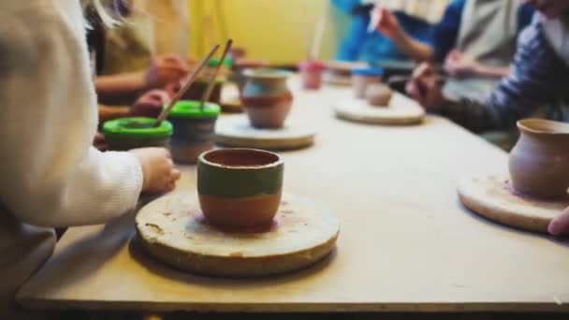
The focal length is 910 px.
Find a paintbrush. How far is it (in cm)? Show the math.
Location: (183, 89)
Endpoints: (153, 126), (218, 45)
Apparent span = sqrt((218 - 153)^2 + (126 - 45)^2) = 104 px
Physical span ≈ 14.2 cm
Depth = focal length * physical span / apparent span = 910 * 14.2 / 104 = 124.2 cm
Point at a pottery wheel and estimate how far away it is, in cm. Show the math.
Location: (236, 250)
Endpoints: (138, 235), (335, 240)
Apparent span = sqrt((335 - 138)^2 + (240 - 235)^2) = 197 px
Physical span ≈ 21.7 cm
Depth = focal length * physical span / apparent span = 910 * 21.7 / 197 = 100.2 cm
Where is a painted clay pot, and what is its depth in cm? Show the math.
Location: (240, 186)
Endpoints: (197, 186), (282, 187)
Apparent span = sqrt((282 - 197)^2 + (187 - 186)^2) = 85 px
Physical span ≈ 9.5 cm
Depth = focal length * physical span / apparent span = 910 * 9.5 / 85 = 101.7 cm
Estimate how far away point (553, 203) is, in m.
1.16
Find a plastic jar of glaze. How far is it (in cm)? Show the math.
Location: (136, 133)
Endpoints: (105, 134), (171, 133)
Apparent span = sqrt((171 - 105)^2 + (134 - 133)^2) = 66 px
Physical span ≈ 8.9 cm
Depth = focal length * physical span / apparent span = 910 * 8.9 / 66 = 122.7 cm
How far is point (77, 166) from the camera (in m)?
0.96
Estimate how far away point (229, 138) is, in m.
1.46
